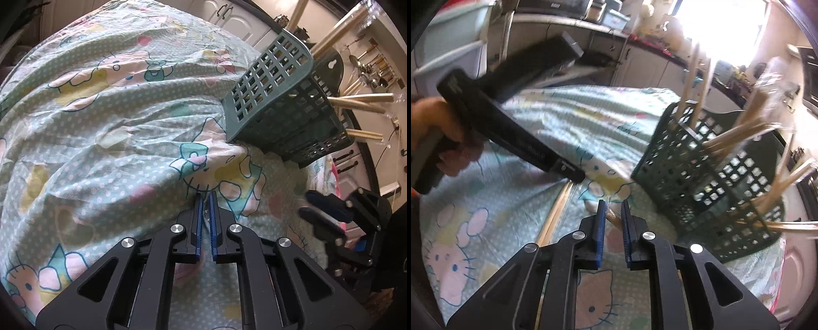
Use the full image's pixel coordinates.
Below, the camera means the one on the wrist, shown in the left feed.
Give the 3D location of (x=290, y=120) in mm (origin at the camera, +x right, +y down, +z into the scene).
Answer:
(87, -42, 135)

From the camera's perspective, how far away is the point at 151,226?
0.09m

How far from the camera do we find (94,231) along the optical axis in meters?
0.07

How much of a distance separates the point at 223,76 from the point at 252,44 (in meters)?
0.78

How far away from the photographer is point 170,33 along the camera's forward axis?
0.20 meters

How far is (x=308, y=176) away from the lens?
0.792 ft

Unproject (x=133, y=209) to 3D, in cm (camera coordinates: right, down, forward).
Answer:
(-4.3, 2.9, 8.6)

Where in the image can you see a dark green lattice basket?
(269, 101)

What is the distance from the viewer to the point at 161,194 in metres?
0.10

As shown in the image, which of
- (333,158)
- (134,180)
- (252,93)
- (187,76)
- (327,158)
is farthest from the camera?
(333,158)

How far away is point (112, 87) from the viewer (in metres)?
0.11

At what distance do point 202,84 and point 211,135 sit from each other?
7.0cm

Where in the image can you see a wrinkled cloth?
(101, 127)

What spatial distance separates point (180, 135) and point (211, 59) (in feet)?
0.55

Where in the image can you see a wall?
(389,116)

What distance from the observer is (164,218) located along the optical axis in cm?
9.7

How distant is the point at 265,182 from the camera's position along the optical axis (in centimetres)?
16.4

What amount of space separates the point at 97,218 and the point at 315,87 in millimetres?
181

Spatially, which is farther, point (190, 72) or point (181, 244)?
point (190, 72)

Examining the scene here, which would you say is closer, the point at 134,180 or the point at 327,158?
the point at 134,180
